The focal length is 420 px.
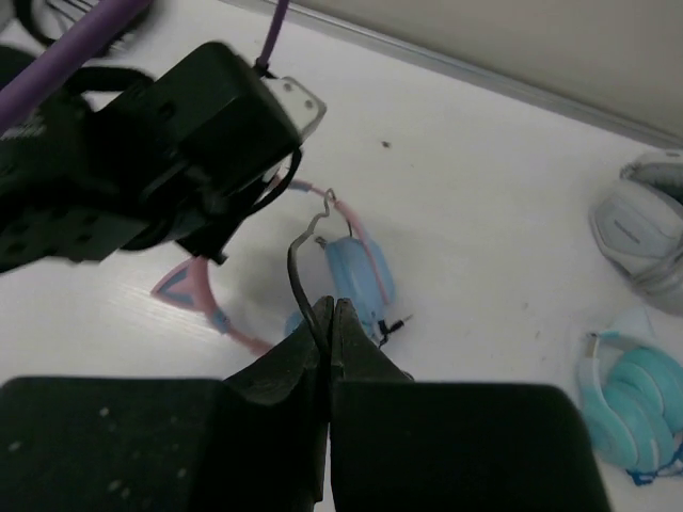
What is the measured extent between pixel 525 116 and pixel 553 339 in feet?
1.05

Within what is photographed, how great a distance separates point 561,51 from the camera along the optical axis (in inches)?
22.51

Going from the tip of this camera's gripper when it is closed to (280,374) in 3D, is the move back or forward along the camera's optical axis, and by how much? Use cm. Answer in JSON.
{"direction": "back", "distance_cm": 7.0}

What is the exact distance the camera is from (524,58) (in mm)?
603

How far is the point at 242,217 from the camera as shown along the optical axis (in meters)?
0.32

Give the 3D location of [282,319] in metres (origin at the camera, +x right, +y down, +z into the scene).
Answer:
(-0.082, 0.079, 0.499)

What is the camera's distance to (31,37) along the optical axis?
59.4 cm

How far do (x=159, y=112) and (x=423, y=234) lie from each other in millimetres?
395

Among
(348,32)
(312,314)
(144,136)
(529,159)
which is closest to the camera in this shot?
(312,314)

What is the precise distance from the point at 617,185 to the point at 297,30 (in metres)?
0.50

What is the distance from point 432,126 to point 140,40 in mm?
445

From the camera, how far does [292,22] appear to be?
637 mm

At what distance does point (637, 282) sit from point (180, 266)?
53.1cm

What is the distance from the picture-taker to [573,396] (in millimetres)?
494

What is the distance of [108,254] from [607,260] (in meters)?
0.57

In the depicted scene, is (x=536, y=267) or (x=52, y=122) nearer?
(x=52, y=122)

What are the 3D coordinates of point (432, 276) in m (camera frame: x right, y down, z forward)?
(0.103, 0.030, 0.527)

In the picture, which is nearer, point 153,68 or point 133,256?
point 133,256

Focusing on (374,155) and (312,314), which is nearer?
(312,314)

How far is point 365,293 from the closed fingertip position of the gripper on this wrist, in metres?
0.23

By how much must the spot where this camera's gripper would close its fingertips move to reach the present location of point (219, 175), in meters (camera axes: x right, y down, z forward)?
(-0.063, -0.060, 0.069)

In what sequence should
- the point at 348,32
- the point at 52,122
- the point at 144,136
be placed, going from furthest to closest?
the point at 348,32 > the point at 144,136 > the point at 52,122

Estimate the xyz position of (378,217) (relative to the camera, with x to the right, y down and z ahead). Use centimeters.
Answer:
(3.6, -4.7, 54.7)

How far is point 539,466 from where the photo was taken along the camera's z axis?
1.15 inches

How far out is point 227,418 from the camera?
37mm

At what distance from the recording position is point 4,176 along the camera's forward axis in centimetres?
13.9

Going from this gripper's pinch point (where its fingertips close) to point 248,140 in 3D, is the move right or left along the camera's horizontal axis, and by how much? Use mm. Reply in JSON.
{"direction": "left", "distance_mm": 45}
